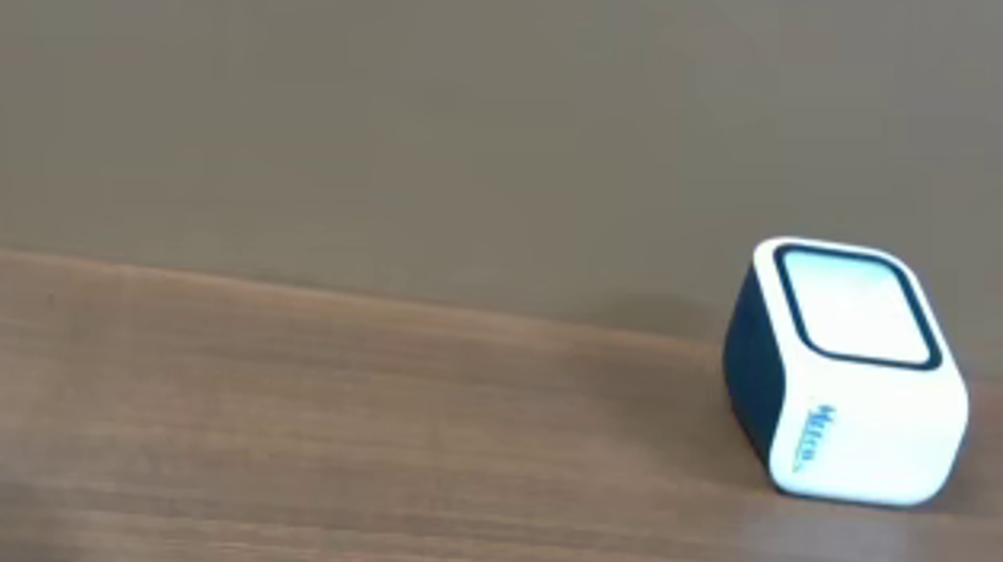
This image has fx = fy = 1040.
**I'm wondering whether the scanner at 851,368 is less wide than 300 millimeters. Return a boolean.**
True

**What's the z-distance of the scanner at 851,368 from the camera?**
It's 47.4 centimeters away.

